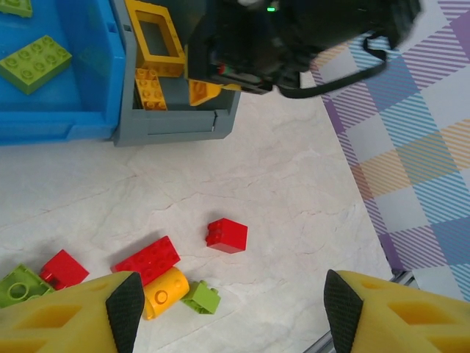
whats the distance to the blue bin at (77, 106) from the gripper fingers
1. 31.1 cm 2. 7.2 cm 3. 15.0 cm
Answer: 1
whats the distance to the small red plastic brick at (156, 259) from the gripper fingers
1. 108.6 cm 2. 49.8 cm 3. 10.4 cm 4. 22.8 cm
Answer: 4
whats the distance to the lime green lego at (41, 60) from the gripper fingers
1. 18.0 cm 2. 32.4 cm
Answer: 2
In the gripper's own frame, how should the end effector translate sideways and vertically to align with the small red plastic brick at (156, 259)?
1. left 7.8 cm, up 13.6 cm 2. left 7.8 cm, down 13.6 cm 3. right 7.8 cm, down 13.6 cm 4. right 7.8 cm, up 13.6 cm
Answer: 2
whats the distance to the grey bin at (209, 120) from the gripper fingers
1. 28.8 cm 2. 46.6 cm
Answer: 1
